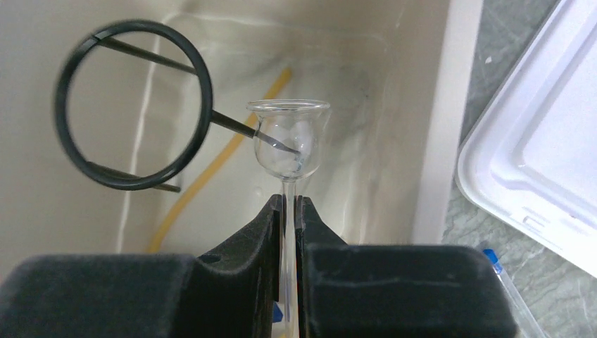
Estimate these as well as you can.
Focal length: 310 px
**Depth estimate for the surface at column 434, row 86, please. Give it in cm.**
The estimated depth of the surface at column 434, row 86 from the camera is 11.5 cm.

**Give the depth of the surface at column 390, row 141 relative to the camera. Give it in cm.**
In camera coordinates, the surface at column 390, row 141 has a depth of 18.4 cm.

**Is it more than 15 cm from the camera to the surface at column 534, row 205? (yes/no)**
Yes

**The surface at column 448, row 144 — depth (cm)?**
Measured from the camera, the surface at column 448, row 144 is 10.9 cm away.

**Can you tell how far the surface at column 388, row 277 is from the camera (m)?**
The range from the camera to the surface at column 388, row 277 is 0.033 m.

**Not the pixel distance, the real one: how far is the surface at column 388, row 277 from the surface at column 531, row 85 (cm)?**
Straight-line distance, the surface at column 388, row 277 to the surface at column 531, row 85: 26.3 cm.

